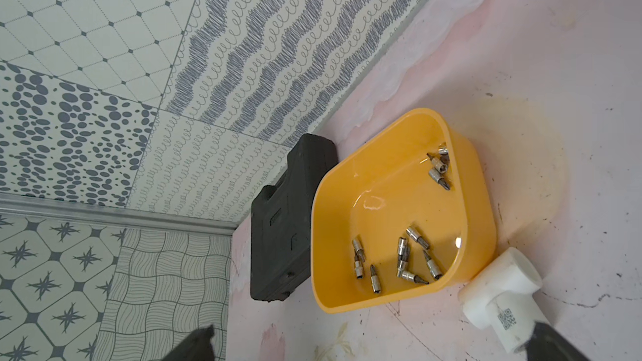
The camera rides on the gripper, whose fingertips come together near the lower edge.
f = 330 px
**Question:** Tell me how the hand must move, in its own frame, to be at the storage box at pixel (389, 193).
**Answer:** Right 2.7 cm, then down 14.8 cm, then forward 30.3 cm

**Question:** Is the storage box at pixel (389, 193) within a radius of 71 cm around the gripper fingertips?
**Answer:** Yep

